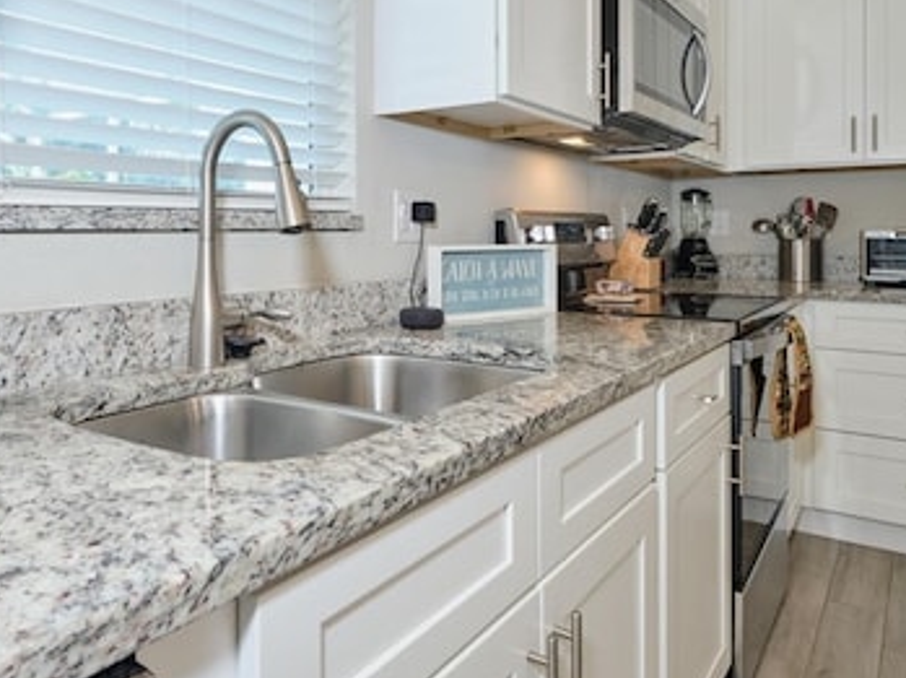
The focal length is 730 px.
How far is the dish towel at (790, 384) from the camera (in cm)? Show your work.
Opposite edges: (790, 314), (790, 438)
Real size ≈ 38.1 cm
Apparent size = 438 − 314 = 124 px
Depth = focal length × real size / apparent size = 730 × 38.1 / 124 = 224.3 cm
